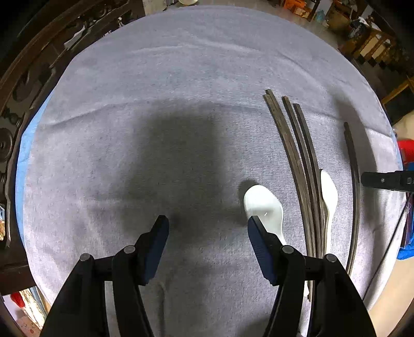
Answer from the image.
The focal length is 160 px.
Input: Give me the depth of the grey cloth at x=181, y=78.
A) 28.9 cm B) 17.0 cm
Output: B) 17.0 cm
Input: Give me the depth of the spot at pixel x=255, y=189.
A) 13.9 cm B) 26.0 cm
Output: A) 13.9 cm
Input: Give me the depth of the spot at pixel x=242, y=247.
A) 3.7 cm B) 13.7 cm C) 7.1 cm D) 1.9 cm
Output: B) 13.7 cm
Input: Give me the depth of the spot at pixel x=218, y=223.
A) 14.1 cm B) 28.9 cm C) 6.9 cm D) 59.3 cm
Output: A) 14.1 cm
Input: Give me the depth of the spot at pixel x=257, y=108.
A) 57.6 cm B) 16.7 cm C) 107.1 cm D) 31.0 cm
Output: B) 16.7 cm
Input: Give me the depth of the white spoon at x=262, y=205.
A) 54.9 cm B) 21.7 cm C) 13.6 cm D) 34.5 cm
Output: C) 13.6 cm
